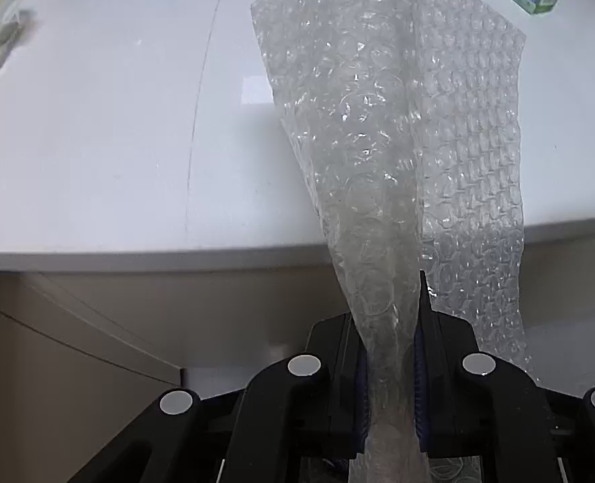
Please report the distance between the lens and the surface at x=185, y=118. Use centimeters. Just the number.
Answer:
32.0
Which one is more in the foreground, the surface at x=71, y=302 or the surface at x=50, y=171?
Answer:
surface at x=50, y=171
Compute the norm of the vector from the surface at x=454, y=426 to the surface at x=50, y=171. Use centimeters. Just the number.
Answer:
34.5
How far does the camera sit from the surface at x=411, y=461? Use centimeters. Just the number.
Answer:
10.9
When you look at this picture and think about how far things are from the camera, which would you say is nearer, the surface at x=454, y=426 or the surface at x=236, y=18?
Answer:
surface at x=454, y=426
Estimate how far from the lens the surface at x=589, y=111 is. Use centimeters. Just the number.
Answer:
33.0
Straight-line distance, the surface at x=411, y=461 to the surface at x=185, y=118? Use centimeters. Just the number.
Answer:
29.5
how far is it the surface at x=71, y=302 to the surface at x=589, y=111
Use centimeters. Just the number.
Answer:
61.4
